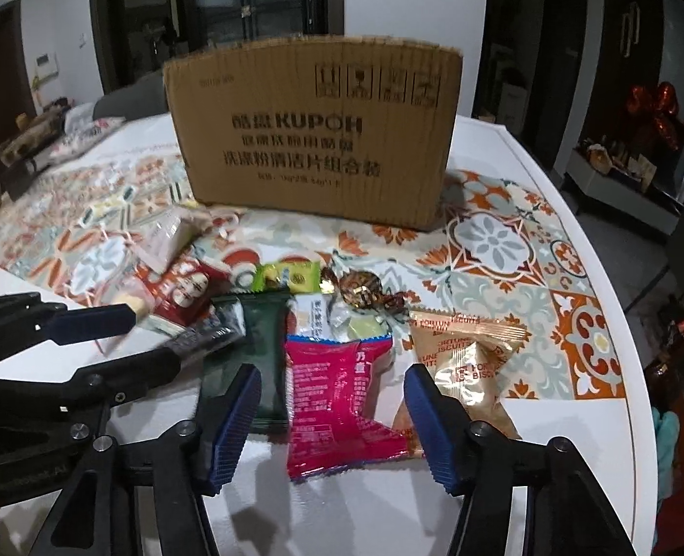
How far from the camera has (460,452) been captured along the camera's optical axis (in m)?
0.07

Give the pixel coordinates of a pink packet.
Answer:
(333, 401)

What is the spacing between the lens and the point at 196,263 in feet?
0.72

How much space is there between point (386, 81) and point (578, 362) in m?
0.23

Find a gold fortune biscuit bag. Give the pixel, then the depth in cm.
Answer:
[470, 366], 12.3 cm

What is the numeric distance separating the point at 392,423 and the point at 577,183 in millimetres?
2380

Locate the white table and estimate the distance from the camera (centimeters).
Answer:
(573,430), 12.7 centimeters

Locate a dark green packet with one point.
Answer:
(255,357)

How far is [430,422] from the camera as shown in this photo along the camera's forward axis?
3.32 inches

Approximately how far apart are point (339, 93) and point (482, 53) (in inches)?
51.32

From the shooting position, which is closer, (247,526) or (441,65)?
(247,526)

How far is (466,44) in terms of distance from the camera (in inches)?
35.58

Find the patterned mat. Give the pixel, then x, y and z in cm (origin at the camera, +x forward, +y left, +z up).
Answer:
(499,244), at (24.1, -14.0, 3.0)

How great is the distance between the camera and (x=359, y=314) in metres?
0.18

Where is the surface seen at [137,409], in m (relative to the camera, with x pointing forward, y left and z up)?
(0.136, 0.121, -0.077)

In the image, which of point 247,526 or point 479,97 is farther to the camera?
point 479,97

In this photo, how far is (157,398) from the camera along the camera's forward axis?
14.3 cm

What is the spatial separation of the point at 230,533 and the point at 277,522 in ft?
0.08

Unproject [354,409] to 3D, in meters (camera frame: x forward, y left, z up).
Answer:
(0.114, -0.005, -0.053)

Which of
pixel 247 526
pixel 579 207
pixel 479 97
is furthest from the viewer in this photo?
pixel 579 207

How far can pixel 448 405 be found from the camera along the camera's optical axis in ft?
0.28

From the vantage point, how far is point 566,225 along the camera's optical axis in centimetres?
27.0
